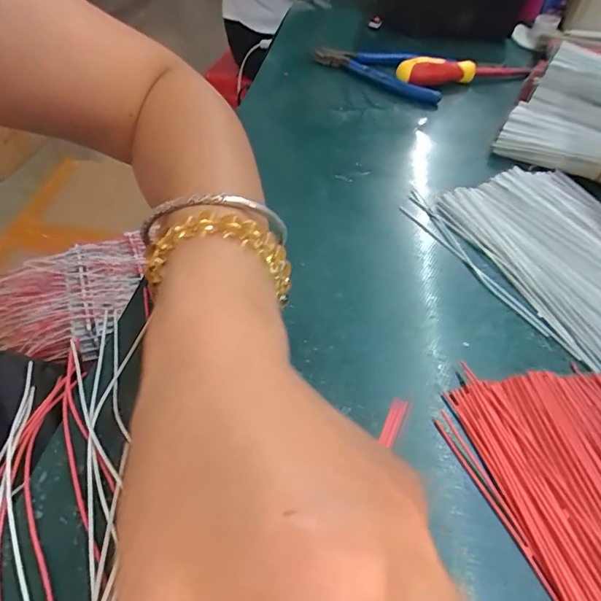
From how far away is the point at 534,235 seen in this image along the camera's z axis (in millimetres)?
267

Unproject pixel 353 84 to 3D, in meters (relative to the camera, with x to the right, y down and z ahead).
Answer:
(0.052, -0.210, 0.435)

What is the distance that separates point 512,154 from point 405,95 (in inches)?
4.87

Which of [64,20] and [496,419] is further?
[64,20]

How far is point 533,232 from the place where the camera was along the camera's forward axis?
26.9 centimetres

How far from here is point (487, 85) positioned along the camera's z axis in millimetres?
397

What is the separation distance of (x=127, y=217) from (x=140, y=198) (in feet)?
0.119

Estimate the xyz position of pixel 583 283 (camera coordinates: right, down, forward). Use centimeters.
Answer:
(15.4, -0.9, 24.3)

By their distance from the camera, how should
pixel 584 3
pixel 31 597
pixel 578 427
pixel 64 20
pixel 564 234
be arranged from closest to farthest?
1. pixel 31 597
2. pixel 578 427
3. pixel 64 20
4. pixel 564 234
5. pixel 584 3

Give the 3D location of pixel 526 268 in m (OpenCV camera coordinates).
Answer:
(0.129, -0.019, 0.255)

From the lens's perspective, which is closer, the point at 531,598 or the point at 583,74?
the point at 531,598

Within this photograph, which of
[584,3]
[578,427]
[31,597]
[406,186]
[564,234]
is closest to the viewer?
[31,597]

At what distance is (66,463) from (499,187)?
0.286 metres

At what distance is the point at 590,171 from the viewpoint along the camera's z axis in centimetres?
30.9

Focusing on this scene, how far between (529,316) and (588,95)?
0.631 feet

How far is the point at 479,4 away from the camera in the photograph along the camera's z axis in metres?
0.410

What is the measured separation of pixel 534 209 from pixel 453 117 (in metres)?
0.145

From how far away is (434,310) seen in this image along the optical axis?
0.765 feet

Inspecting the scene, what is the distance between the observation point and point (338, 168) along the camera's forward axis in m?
0.323

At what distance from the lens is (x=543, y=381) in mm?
197

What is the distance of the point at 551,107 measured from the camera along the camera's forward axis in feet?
1.065

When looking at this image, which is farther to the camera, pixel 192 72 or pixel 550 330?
pixel 192 72

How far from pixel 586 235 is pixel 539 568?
7.44 inches
